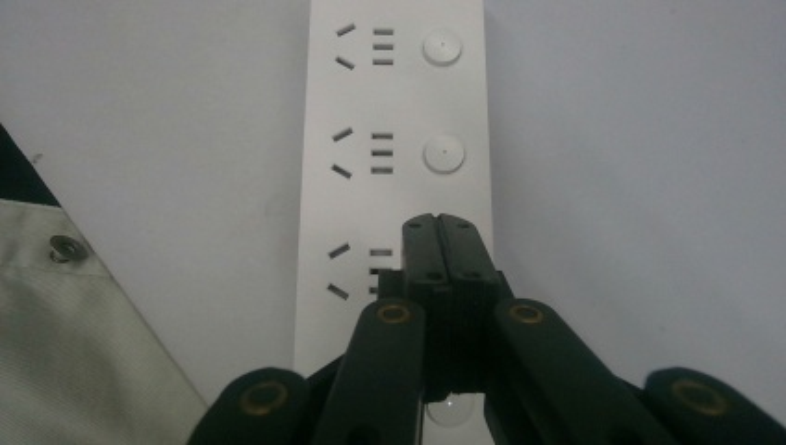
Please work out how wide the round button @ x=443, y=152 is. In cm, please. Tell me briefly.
Around 1.5cm, I'd say.
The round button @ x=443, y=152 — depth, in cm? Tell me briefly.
About 14.4cm.
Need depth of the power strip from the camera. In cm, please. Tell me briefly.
Depth: 14.7cm.
